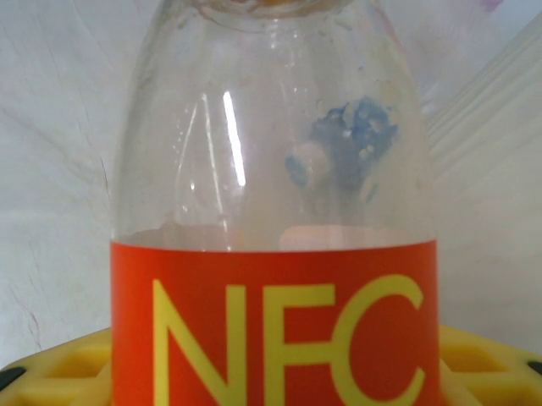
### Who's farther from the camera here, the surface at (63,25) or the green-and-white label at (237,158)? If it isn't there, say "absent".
absent

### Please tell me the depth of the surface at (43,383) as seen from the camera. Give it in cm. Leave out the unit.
5.7

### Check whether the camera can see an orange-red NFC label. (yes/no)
yes

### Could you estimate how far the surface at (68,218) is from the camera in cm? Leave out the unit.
22.8

